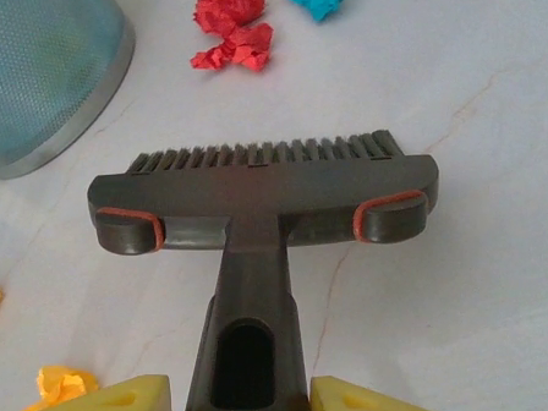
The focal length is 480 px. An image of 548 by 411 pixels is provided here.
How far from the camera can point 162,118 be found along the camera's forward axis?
1.219 ft

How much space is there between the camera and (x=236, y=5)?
0.365 meters

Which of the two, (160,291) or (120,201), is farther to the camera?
(160,291)

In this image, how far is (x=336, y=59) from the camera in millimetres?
319

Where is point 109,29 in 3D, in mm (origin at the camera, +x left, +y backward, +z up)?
(143, -413, 153)

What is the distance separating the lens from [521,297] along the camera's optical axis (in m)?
0.201

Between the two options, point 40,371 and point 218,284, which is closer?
point 218,284

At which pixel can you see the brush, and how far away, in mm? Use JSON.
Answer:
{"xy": [266, 197], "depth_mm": 174}

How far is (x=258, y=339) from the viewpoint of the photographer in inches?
4.01

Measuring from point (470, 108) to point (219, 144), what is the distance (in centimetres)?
15.4

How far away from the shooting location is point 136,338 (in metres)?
0.273

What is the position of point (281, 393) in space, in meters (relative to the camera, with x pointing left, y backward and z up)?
(-0.001, -0.083, -0.033)

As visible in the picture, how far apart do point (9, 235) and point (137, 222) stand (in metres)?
0.280

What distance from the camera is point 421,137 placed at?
0.857 ft

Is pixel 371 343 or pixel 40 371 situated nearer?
pixel 371 343

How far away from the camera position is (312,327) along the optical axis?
23.2 cm

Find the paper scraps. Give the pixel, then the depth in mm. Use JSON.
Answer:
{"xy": [233, 21], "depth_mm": 364}

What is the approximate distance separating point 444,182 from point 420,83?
0.225 feet

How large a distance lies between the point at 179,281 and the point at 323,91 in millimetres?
149
